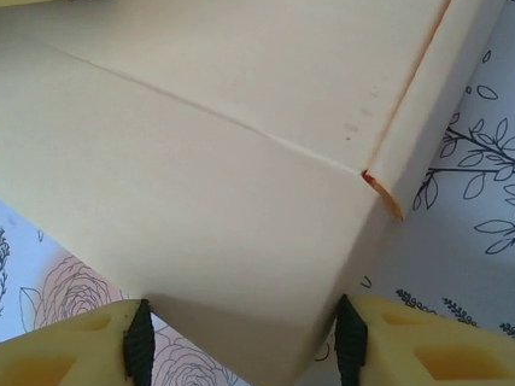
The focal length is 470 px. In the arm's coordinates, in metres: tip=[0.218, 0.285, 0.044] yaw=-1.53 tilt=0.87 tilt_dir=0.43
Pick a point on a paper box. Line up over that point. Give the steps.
Paper box: at (186, 127)
Where the gripper would land: (245, 319)
Gap right in the image ≈ -0.008 m
Gap up in the image ≈ 0.038 m
Image right, in the arm's axes = (cos(yaw), sin(yaw)) = (cos(-1.53), sin(-1.53)) = (0.041, -0.999)
Image up, in the arm's axes = (-sin(yaw), cos(yaw)) = (0.999, 0.041)
Move = gap right × image right + gap up × image up = -0.008 × (0.041, -0.999) + 0.038 × (0.999, 0.041) = (0.038, 0.010) m
New position = tip + move = (0.218, 0.285) + (0.038, 0.010) = (0.256, 0.295) m
Distance to move = √(0.038² + 0.010²) = 0.039 m
Already lined up (within 0.02 m)? 0.039 ≥ 0.02, so no
